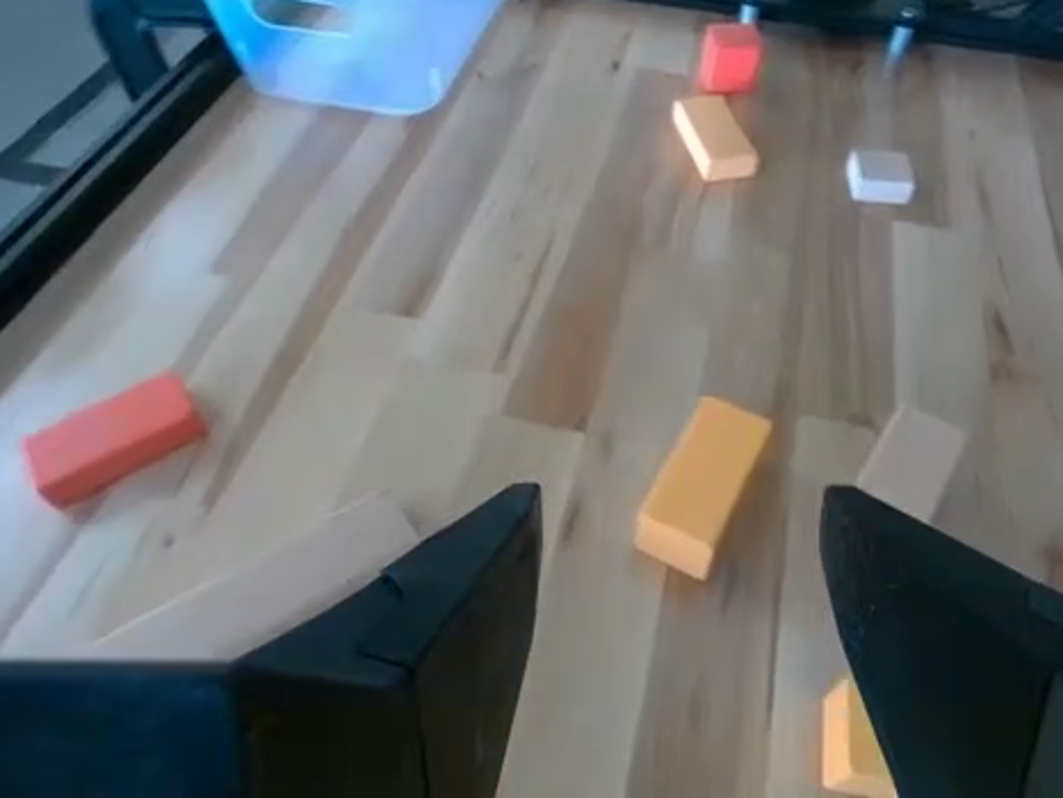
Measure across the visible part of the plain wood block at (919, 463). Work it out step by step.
Physical size ≈ 3.0 cm
Edges: (877, 443), (950, 479)
Size in pixels = sqrt((950 - 877)^2 + (479 - 443)^2) = 81 px
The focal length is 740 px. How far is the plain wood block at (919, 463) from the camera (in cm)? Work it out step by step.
Distance from the camera = focal length * physical size / size in pixels = 740 * 3.0 / 81 = 27.4 cm
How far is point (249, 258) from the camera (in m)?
0.371
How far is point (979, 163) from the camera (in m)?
0.441
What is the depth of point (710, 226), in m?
0.399
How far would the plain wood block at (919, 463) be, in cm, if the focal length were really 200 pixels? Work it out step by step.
Distance from the camera = focal length * physical size / size in pixels = 200 * 3.0 / 81 = 7.4 cm
